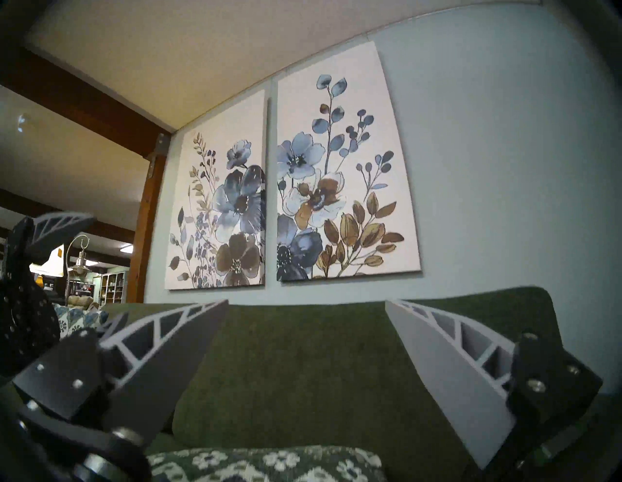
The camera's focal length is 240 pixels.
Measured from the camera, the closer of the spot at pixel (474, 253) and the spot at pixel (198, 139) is the spot at pixel (474, 253).
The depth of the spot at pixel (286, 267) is one hundred seven centimetres.
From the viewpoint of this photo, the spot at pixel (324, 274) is ninety-eight centimetres away.
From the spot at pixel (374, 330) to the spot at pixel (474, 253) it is fifty-one centimetres.
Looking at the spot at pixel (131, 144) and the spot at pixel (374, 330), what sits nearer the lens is the spot at pixel (374, 330).
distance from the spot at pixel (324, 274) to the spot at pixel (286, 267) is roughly nineteen centimetres
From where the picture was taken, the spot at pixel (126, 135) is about one hundred sixty-eight centimetres away.
